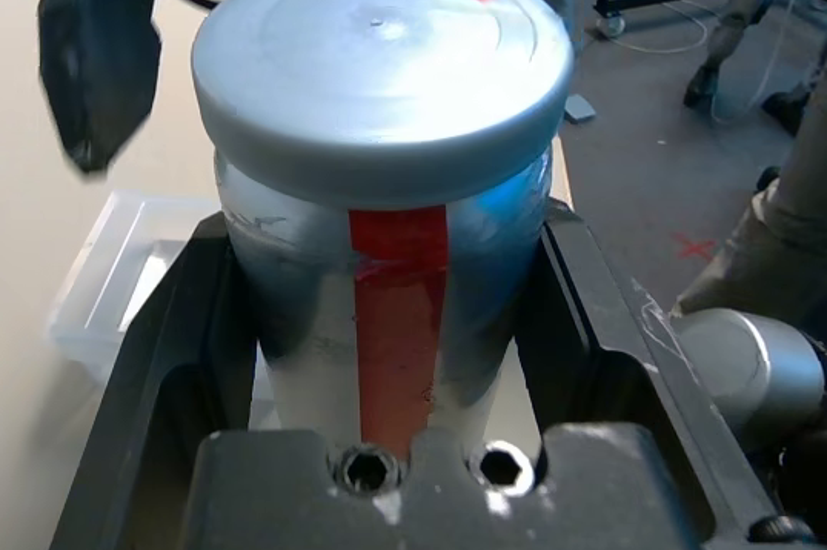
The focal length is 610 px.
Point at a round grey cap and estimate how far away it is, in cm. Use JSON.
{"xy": [368, 82], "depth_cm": 7.8}
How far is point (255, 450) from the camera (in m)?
0.065
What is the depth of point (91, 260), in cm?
32.3
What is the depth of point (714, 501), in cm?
6.2
